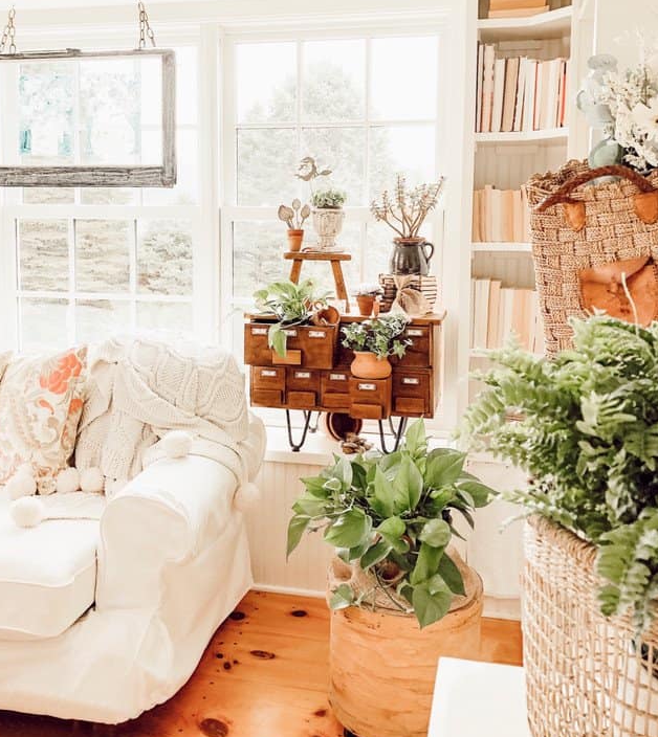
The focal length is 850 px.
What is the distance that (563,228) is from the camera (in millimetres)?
1384

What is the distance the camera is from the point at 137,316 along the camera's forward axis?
137 inches

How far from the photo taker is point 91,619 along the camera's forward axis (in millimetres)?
2138

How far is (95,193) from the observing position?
348 centimetres

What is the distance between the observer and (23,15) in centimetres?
342

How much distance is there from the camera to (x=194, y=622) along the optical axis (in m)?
2.41

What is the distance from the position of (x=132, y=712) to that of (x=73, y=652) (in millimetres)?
204

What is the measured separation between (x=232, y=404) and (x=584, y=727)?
2.20 meters

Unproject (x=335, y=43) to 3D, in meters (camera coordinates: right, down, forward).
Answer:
(0.03, -1.23, 3.23)

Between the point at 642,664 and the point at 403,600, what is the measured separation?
159 centimetres

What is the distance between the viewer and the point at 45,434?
265cm

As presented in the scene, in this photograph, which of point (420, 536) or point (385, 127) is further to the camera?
point (385, 127)

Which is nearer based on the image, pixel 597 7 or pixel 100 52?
pixel 597 7

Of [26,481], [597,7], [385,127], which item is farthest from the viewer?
[385,127]

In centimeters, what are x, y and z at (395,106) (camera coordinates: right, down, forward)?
(25, -99, 321)

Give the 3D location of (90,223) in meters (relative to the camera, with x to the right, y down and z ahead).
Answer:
(-0.98, -0.60, 3.50)

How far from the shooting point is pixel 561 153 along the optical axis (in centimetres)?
302

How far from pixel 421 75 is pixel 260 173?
0.72 metres

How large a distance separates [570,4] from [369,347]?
1.40 meters

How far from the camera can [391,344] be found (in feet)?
8.98

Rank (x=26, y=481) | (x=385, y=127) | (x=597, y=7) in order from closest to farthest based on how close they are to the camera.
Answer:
1. (x=597, y=7)
2. (x=26, y=481)
3. (x=385, y=127)

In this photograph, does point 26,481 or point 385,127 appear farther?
point 385,127

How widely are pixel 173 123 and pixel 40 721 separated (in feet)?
7.00
